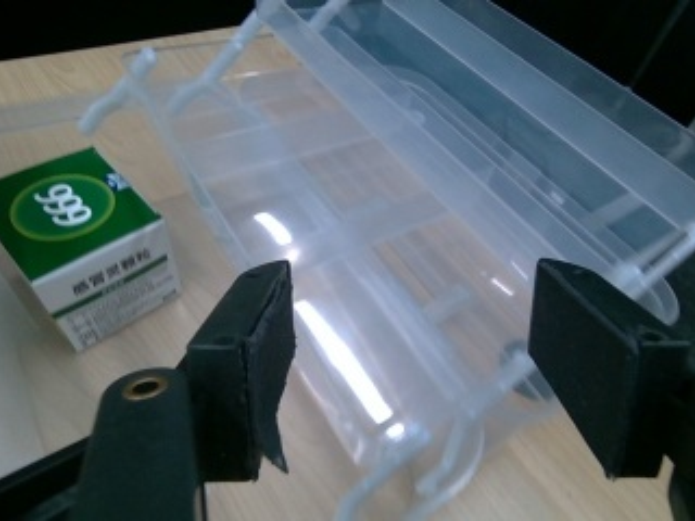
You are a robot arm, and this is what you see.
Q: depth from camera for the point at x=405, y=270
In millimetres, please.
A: 374
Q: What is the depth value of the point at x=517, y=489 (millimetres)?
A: 287
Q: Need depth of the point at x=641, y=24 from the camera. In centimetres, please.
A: 162.7
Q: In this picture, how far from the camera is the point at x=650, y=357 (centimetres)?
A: 6.5
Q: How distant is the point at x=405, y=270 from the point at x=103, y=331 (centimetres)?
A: 21.5
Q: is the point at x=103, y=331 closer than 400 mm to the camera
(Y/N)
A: Y
